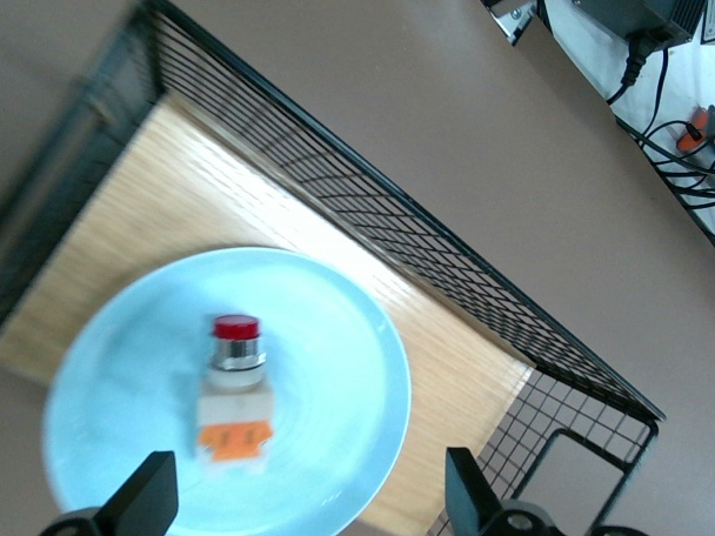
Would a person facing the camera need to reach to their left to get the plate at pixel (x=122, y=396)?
No.
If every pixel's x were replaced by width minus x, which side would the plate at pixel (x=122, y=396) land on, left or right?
Right.
